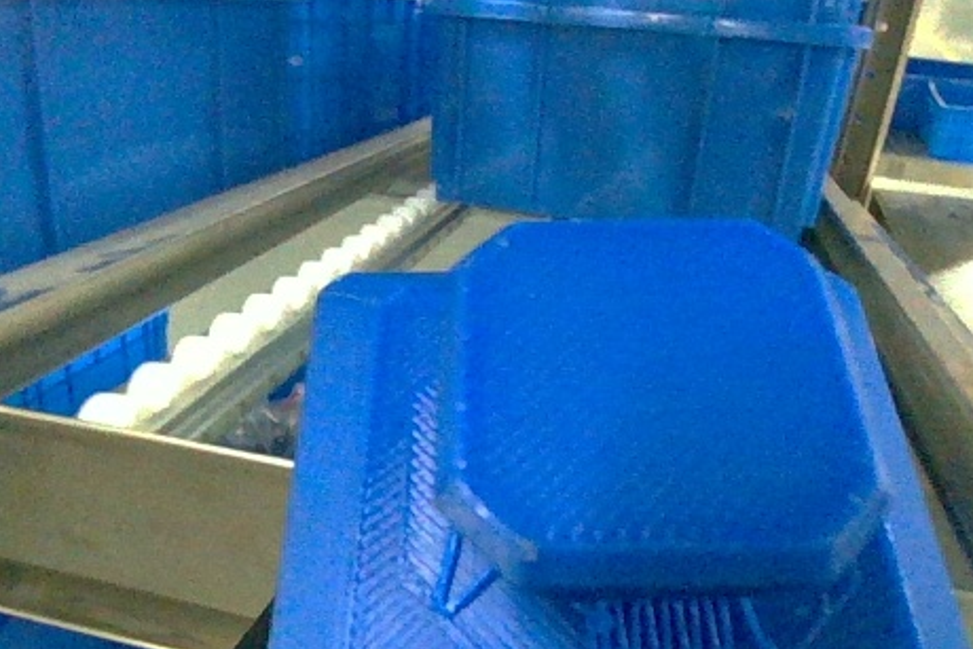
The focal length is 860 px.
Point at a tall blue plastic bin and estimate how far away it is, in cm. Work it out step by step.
Location: (644, 39)
Edge pixels: (428, 11), (869, 42)
Size in the image = sqrt((869 - 428)^2 + (42 - 11)^2) = 442 px
Actual size: about 33.6 cm
Depth = focal length * actual size / size in the image = 860 * 33.6 / 442 = 65.4 cm
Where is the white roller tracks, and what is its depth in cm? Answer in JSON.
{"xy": [269, 320], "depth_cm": 49.1}
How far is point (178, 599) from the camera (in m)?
0.319
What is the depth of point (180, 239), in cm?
52.9
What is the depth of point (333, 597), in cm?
6.4
